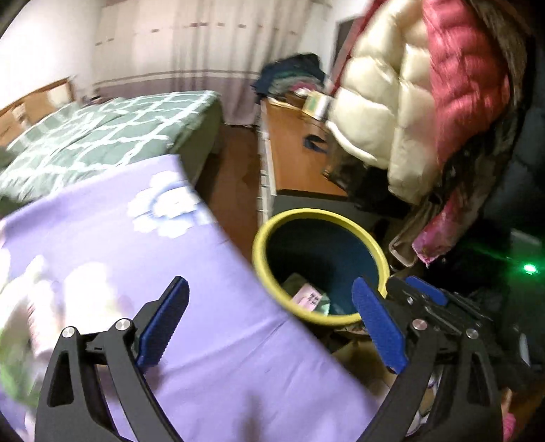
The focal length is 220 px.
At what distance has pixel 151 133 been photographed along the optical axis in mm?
894

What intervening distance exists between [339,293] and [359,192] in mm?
262

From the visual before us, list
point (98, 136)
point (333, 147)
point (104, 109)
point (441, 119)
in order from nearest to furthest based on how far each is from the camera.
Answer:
1. point (441, 119)
2. point (333, 147)
3. point (98, 136)
4. point (104, 109)

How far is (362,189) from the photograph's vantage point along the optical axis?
20.60 inches

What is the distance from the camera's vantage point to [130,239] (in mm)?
246

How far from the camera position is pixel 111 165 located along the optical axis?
0.645 metres

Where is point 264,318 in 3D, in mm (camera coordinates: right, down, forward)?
(-7, 98, 204)

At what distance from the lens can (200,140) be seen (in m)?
1.364

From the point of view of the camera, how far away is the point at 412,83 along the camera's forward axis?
0.882 ft

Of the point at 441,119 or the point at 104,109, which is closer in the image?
the point at 441,119

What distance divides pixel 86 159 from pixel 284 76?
1994 mm

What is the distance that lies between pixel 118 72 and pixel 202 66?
52.91 inches

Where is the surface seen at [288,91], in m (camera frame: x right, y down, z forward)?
(0.158, -1.232, 1.807)

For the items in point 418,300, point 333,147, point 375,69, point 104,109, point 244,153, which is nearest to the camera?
point 418,300

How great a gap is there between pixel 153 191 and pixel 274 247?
239 mm

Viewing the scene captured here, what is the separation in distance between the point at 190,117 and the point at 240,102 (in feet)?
5.541

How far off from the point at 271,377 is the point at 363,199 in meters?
0.490

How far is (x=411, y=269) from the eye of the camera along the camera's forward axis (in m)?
0.430

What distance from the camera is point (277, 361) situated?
0.562 ft

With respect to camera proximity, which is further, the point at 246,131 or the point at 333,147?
the point at 246,131

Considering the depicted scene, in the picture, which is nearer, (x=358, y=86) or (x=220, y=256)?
(x=220, y=256)

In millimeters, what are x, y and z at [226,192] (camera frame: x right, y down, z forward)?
(-363, -229, 1694)

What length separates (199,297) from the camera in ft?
0.687
